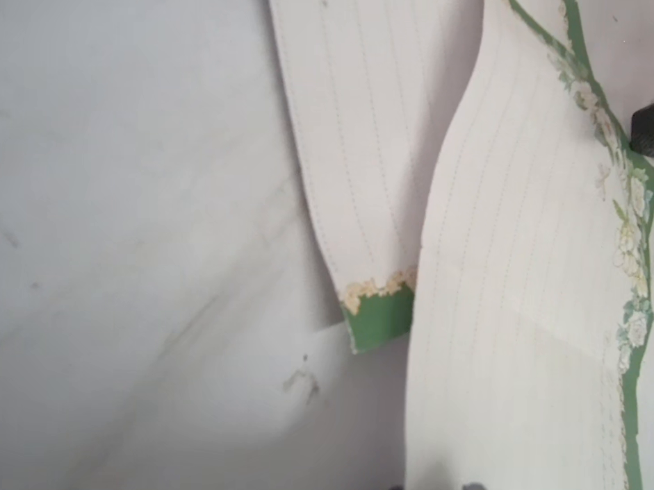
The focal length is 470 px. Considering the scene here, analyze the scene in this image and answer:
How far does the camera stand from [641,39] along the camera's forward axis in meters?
0.178

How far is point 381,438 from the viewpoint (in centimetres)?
9.7

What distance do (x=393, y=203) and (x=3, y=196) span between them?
6.3 centimetres

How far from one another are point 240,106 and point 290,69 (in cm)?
1.3

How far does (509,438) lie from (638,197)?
0.112 metres

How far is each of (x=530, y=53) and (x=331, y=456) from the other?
11.6cm

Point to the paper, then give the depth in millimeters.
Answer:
(524, 291), 117 millimeters

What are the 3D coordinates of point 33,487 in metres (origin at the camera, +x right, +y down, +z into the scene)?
(-0.037, 0.030, 0.072)

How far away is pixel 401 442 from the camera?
100 millimetres

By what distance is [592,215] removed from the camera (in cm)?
14.0

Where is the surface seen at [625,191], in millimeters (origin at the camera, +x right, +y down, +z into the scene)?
(111, -19, 155)

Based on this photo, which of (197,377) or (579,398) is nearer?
(197,377)

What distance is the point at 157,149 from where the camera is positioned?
8.1 centimetres

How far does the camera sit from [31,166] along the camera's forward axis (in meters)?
0.074

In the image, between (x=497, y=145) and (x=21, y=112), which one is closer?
(x=21, y=112)

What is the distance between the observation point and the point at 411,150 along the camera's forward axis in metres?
0.106

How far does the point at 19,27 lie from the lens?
2.93 inches

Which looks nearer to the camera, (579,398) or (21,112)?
(21,112)
